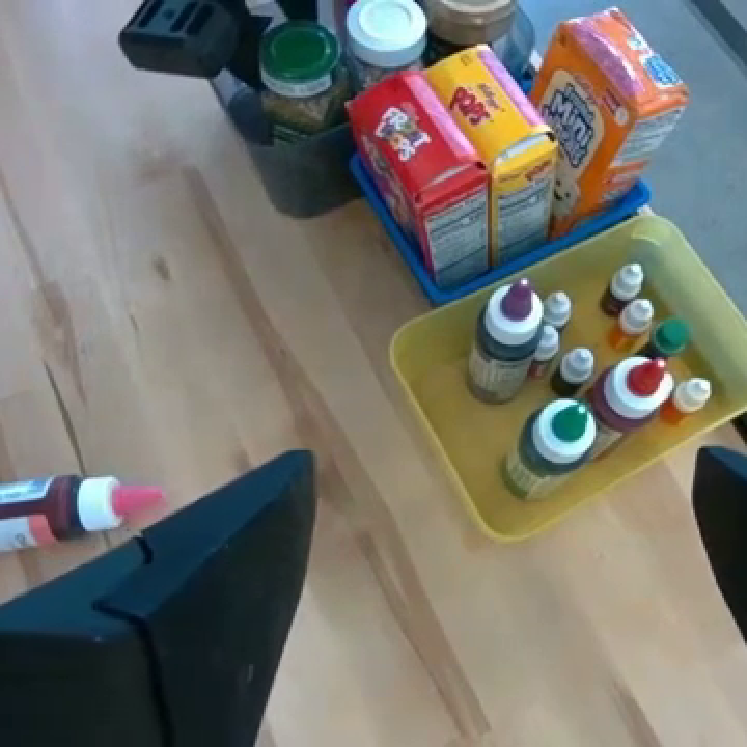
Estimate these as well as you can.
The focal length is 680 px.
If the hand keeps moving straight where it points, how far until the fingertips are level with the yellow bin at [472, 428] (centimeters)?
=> It's 27.7 centimeters.
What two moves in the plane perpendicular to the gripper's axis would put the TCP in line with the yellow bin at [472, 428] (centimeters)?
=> Move 0.1 centimeters left and 12.0 centimeters down.
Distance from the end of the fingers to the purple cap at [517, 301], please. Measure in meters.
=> 0.219 meters from the fingertips.
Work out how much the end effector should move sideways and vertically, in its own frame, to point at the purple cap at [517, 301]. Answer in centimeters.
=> It's 1.9 centimeters right and 2.6 centimeters down in the gripper's frame.
